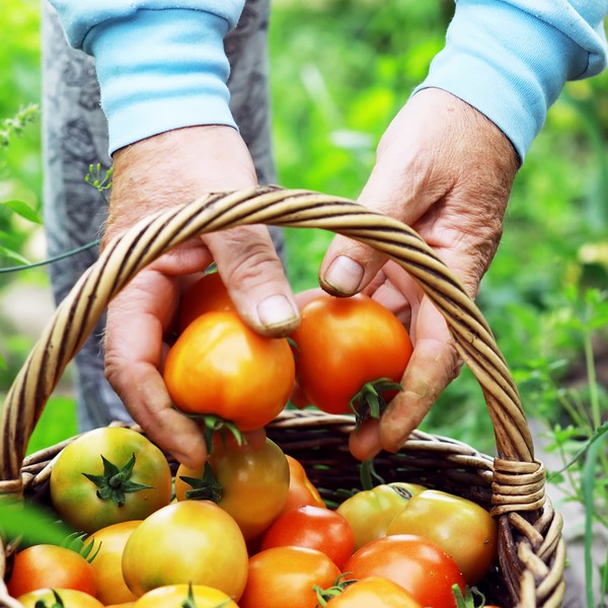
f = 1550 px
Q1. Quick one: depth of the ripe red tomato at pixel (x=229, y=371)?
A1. 89.1 cm

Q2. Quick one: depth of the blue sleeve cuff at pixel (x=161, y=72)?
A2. 101.1 cm

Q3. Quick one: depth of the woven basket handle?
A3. 86.9 cm

